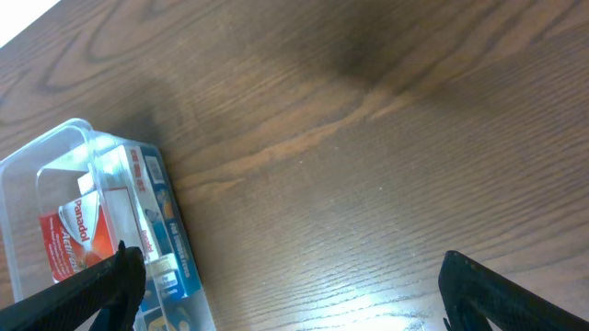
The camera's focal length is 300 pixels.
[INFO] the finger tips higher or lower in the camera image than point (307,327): Higher.
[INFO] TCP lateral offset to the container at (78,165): Left 237 millimetres.
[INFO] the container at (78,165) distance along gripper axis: 223 millimetres.
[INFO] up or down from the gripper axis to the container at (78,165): Down.
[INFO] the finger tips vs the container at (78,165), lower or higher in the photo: Lower.
